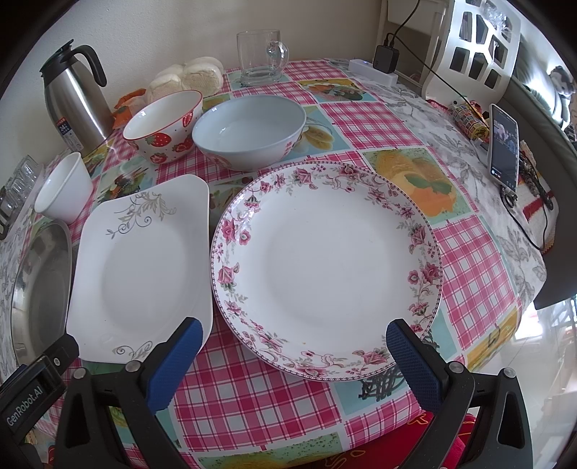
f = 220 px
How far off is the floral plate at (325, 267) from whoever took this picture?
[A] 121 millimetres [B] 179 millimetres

[B] 179 millimetres

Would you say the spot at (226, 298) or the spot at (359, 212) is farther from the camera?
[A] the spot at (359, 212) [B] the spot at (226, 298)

[A] the spot at (359, 212)

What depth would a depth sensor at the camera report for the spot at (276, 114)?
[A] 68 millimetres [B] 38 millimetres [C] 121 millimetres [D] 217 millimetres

[D] 217 millimetres

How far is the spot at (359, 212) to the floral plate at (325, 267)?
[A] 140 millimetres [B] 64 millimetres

[B] 64 millimetres

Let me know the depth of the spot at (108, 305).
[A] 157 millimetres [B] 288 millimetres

[A] 157 millimetres

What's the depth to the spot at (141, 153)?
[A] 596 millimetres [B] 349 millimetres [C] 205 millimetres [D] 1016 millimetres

[C] 205 millimetres

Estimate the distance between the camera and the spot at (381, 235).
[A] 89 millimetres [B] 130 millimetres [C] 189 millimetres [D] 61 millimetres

[C] 189 millimetres

